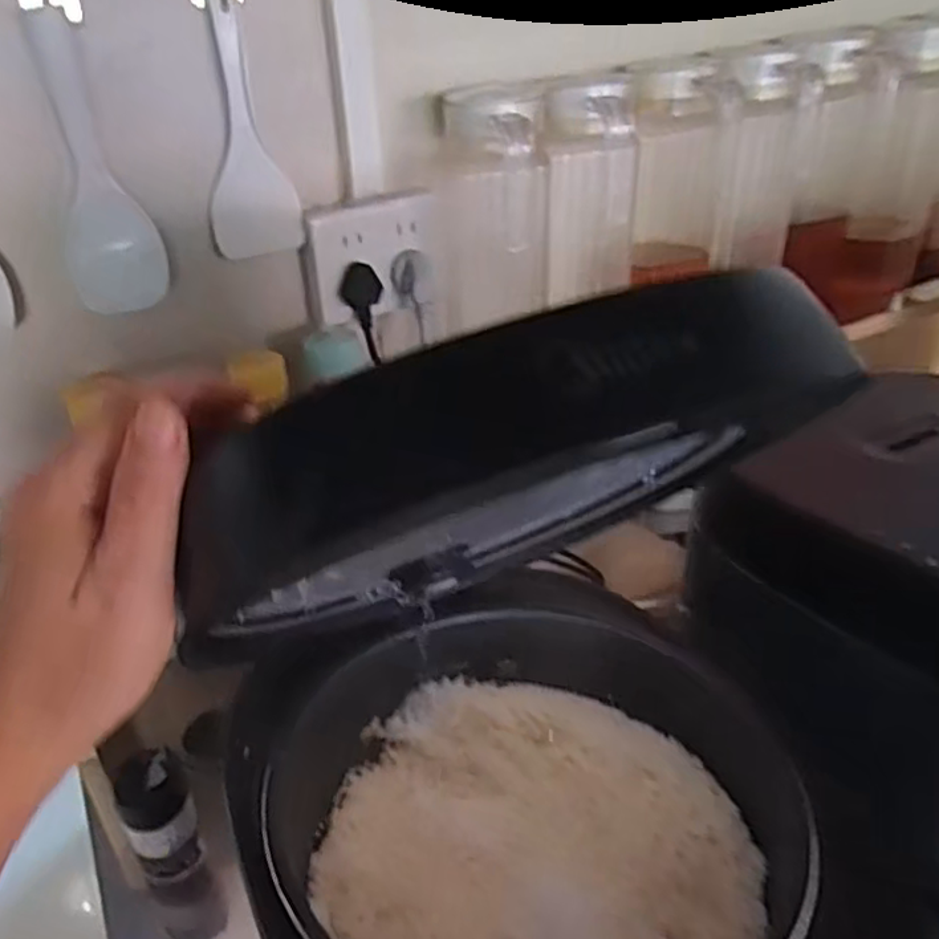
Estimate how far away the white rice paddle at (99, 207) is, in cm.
53.9
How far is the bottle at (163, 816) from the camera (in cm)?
55.4
